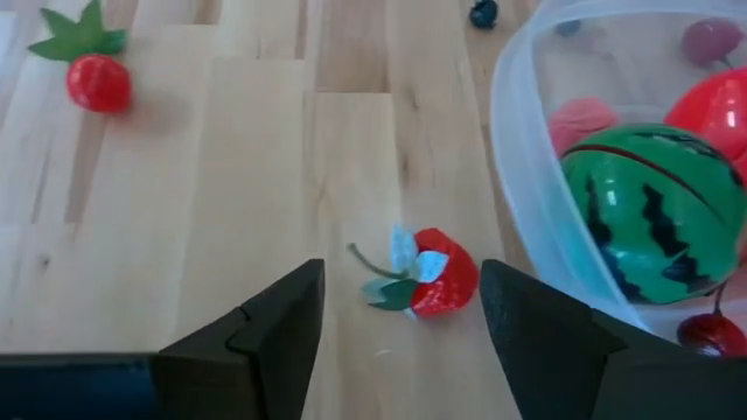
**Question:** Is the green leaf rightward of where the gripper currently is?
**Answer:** No.

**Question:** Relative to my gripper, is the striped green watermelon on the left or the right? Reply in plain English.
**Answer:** The lateral correction needed for the striped green watermelon is to the right.

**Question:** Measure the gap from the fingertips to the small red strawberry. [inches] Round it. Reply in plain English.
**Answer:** From the fingertips, the distance to the small red strawberry comes to 1 in.

